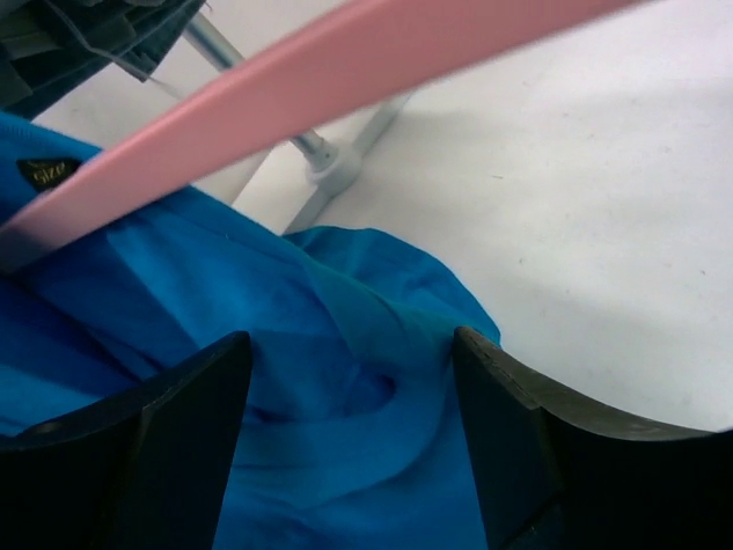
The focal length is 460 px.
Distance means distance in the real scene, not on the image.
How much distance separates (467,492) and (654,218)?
182 mm

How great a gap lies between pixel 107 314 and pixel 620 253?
0.824 feet

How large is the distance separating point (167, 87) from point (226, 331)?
520mm

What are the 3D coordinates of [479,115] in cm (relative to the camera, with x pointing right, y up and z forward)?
(9.7, 13.7, 39.2)

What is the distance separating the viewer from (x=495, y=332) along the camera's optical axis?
0.890ft

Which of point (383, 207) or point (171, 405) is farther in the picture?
point (383, 207)

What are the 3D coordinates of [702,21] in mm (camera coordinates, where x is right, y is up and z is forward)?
(221, 167, 298)

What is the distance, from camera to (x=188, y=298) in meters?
0.146

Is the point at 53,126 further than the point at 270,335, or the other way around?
the point at 53,126

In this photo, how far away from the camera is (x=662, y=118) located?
278mm

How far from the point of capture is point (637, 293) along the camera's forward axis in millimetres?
235

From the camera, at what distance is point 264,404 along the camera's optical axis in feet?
0.505

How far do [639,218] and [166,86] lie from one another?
0.540 metres

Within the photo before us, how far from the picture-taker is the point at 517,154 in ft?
1.117

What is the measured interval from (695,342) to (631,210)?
0.283 feet

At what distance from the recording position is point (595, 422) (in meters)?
0.071

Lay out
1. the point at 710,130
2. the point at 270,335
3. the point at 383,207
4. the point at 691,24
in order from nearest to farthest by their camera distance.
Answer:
the point at 270,335 < the point at 710,130 < the point at 691,24 < the point at 383,207

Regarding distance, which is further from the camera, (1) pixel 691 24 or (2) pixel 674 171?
(1) pixel 691 24

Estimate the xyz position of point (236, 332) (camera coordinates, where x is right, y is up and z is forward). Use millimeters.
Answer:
(-39, -17, 138)

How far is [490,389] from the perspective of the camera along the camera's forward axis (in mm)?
101

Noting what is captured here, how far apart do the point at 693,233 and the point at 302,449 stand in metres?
0.220

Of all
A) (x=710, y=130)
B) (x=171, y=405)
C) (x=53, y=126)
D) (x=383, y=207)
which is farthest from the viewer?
(x=53, y=126)

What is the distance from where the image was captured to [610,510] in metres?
0.056
